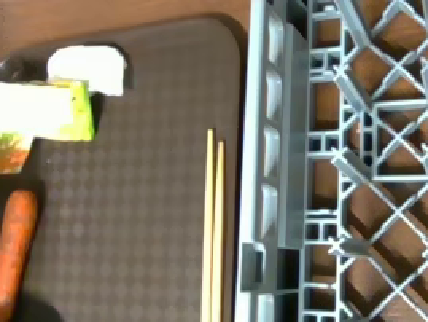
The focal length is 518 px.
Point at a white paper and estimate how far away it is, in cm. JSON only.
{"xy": [85, 66], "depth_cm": 48.5}
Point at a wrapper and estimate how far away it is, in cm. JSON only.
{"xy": [26, 121], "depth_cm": 49.2}
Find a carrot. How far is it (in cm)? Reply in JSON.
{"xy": [15, 252], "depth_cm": 48.9}
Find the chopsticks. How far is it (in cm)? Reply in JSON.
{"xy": [207, 281], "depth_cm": 42.4}
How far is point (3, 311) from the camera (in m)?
0.492
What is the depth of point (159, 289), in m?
0.442
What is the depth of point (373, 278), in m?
0.374
